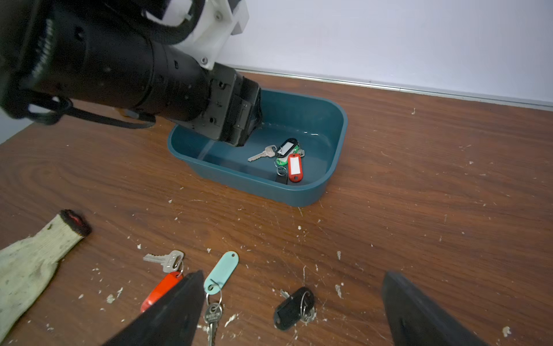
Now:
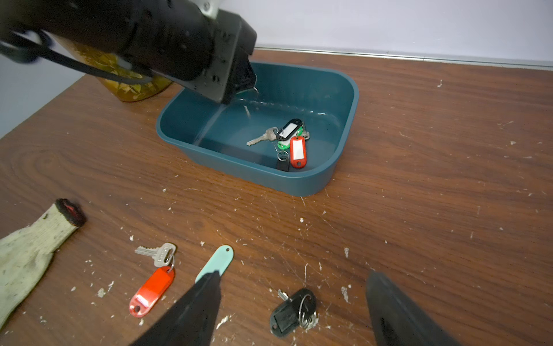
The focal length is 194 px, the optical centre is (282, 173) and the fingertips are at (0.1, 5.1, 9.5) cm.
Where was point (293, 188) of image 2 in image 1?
[292, 199]
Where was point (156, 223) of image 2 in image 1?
[163, 232]
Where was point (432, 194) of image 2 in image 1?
[408, 204]
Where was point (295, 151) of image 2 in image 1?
[292, 166]
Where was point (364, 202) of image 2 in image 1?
[353, 212]
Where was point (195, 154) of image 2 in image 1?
[202, 168]
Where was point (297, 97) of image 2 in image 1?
[292, 119]
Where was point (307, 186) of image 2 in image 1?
[304, 198]
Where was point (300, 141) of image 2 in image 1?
[296, 158]
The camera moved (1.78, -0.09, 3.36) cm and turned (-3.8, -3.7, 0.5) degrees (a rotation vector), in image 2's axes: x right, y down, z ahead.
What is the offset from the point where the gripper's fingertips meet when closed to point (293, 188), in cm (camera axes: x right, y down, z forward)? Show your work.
In image 1: (292, 199)
Lens distortion: small
Corrected for the turn = (292, 199) rotated by (3.8, 3.7, -0.5) degrees = (305, 186)
Shift in x = 305 − 293 = 12 px
Pixels from centre = 305 − 282 = 23 px
Depth = (focal length × move right − pixels from centre × move ahead) ÷ shift = (194 × 1.78 − 23 × 3.36) ÷ 12 = (345.32 − 77.28) ÷ 12 = 268.04 ÷ 12 = 22.3 cm
Right of the camera = (x − centre x) × depth ÷ focal length = (293 − 282) × 22.3 ÷ 194 = 1.3 cm
Down from the camera = (y − centre y) × depth ÷ focal length = (188 − 173) × 22.3 ÷ 194 = 1.7 cm
From the fingertips = (right, down, depth) − fingertips = (1.3, 1.7, 22.3) − (0.1, 5.1, 9.5) = (1.2, -3.4, 12.8) cm
Is that point where the fingertips would close? no
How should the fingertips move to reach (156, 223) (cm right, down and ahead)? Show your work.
In image 1: (163, 232)
Lens distortion: small
Corrected for the turn = (163, 232) rotated by (3.8, 3.7, -0.5) degrees = (182, 217)
Shift in x = 182 − 156 = 26 px
Pixels from centre = 182 − 282 = -100 px
Depth = (focal length × move right − pixels from centre × move ahead) ÷ shift = (194 × 1.78 − (-100) × 3.36) ÷ 26 = (345.32 − (-336)) ÷ 26 = 681.32 ÷ 26 = 26.2 cm
Right of the camera ≈ -17.1 cm
Down from the camera ≈ 6.3 cm
From the fingertips = (right, down, depth) − fingertips = (-17.1, 6.3, 26.2) − (0.1, 5.1, 9.5) = (-17.2, 1.2, 16.7) cm
Is that point where the fingertips would close? no
